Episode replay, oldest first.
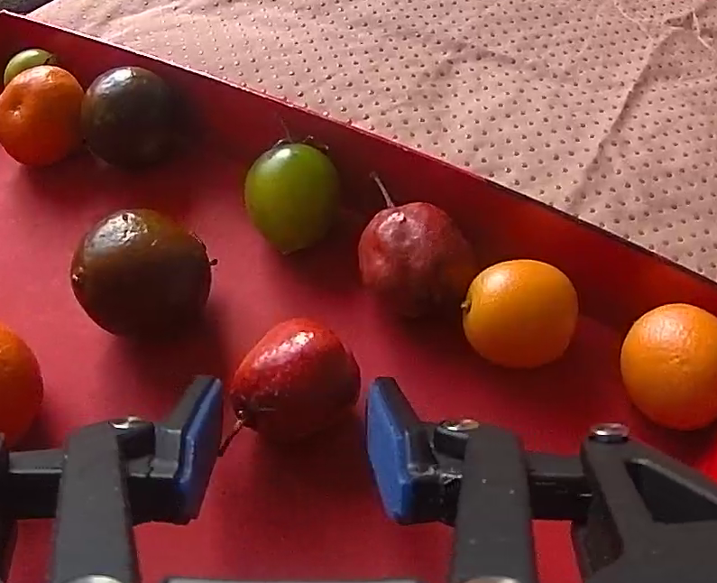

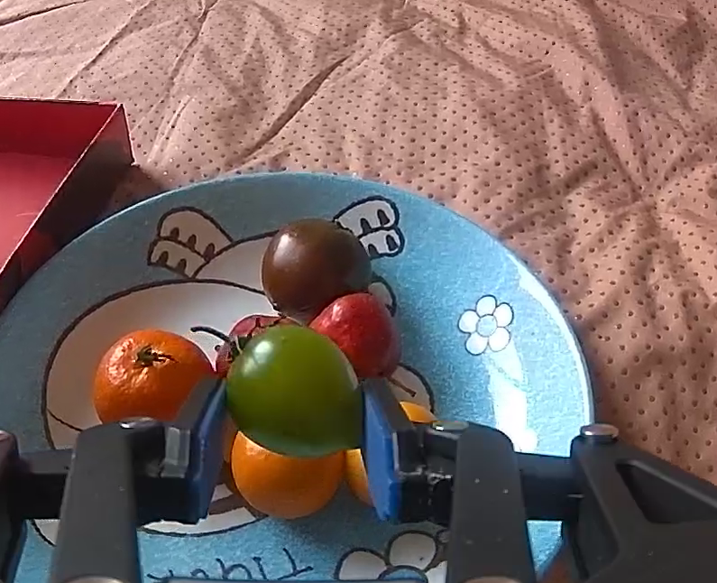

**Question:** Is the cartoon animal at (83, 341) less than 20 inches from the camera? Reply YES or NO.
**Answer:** YES

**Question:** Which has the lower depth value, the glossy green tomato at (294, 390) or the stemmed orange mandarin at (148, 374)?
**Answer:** the glossy green tomato

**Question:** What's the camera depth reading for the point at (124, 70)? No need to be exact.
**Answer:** 15 inches

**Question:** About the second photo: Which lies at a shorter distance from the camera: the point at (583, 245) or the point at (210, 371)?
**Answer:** the point at (210, 371)

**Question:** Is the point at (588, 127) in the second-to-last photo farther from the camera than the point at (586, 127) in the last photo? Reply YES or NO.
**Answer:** NO

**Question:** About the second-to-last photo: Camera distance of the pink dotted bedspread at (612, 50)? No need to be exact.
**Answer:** 11 inches

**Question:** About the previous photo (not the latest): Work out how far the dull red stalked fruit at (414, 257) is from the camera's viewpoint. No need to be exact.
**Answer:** 7 inches

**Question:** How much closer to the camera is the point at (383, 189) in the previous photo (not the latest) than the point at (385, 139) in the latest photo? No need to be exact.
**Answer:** 4 inches

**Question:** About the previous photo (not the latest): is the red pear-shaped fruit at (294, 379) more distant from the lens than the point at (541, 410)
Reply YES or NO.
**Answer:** NO

